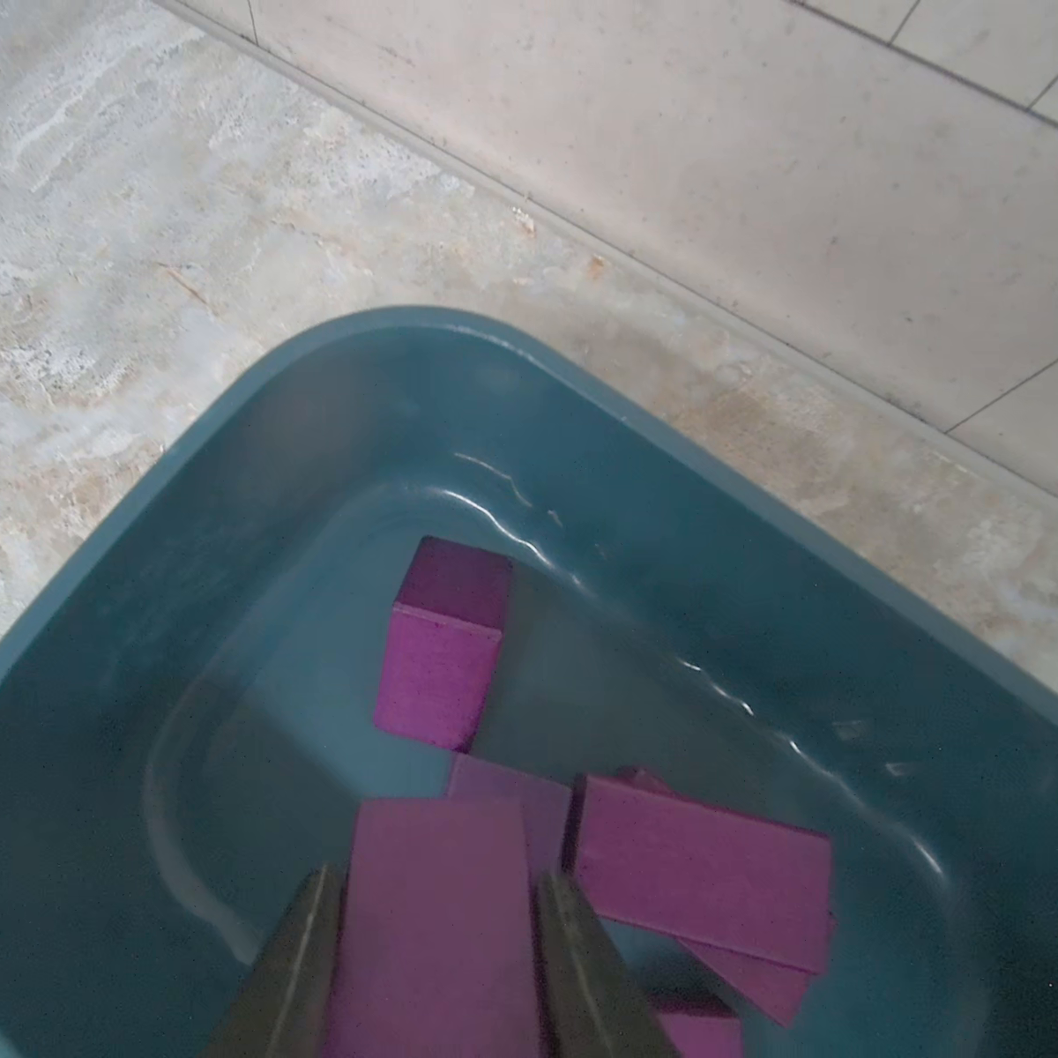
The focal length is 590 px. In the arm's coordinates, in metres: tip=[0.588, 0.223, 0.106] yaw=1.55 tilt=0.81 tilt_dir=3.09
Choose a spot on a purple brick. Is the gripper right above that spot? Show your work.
Purple brick: pixel (437, 953)
Going straight down, the gripper lands at: (449, 883)
Gap right in the image ≈ -0.002 m
Gap up in the image ≈ -0.003 m
Image right, in the arm's axes = (cos(yaw), sin(yaw)) = (cos(1.55), sin(1.55)) = (0.021, 1.000)
Image up, in the arm's axes = (-sin(yaw), cos(yaw)) = (-1.000, 0.021)
Move = gap right × image right + gap up × image up = -0.002 × (0.021, 1.000) + (-0.003) × (-1.000, 0.021) = (0.003, -0.002) m
Goal = tip + move = (0.588, 0.223) + (0.003, -0.002) = (0.591, 0.221) m
Length of the move = √(0.003² + (-0.002)²) = 0.004 m
Lined up (within 0.02 m)? 0.004 < 0.02, so yes
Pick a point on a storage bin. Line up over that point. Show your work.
Storage bin: pixel (129, 595)
Going straight down, the gripper lands at: (449, 883)
Gap right in the image ≈ -0.072 m
Gap up in the image ≈ 0.051 m
Image right, in the arm's axes = (cos(yaw), sin(yaw)) = (cos(1.55), sin(1.55)) = (0.021, 1.000)
Image up, in the arm's axes = (-sin(yaw), cos(yaw)) = (-1.000, 0.021)
Move = gap right × image right + gap up × image up = -0.072 × (0.021, 1.000) + 0.051 × (-1.000, 0.021) = (-0.053, -0.071) m
Goal = tip + move = (0.588, 0.223) + (-0.053, -0.071) = (0.535, 0.152) m
Length of the move = √((-0.053)² + (-0.071)²) = 0.089 m
Lined up before the move (within 0.02 m)? 0.089 ≥ 0.02, so no
